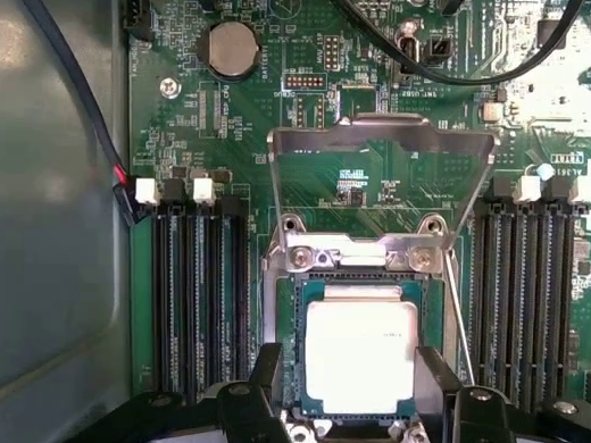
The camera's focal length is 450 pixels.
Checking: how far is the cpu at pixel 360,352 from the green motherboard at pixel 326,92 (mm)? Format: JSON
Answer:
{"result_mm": 101}
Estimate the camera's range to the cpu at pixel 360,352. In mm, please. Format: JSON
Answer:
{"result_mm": 168}
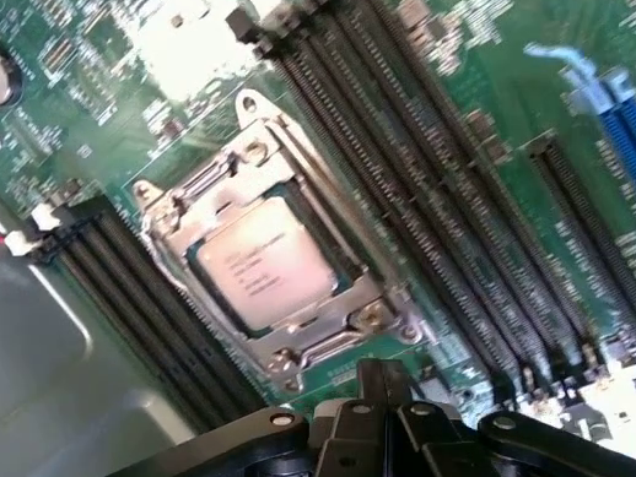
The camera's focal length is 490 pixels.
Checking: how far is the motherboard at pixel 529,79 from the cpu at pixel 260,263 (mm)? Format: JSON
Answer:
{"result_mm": 103}
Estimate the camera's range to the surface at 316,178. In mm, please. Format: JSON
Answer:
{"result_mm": 158}
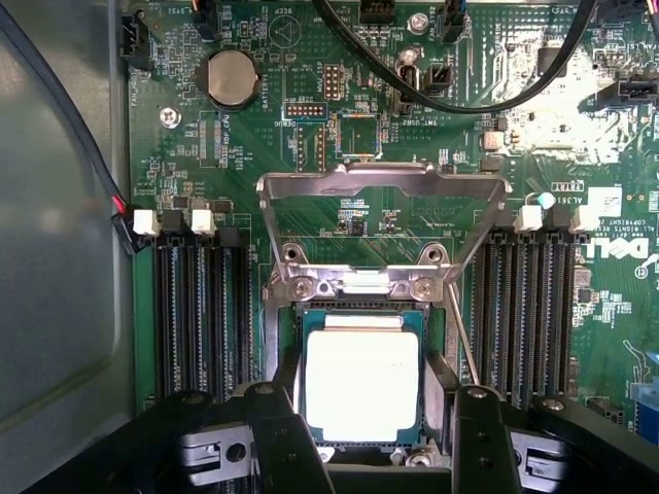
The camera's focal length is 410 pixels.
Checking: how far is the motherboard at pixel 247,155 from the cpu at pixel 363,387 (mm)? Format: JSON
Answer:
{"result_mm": 100}
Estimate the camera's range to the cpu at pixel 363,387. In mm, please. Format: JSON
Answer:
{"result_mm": 155}
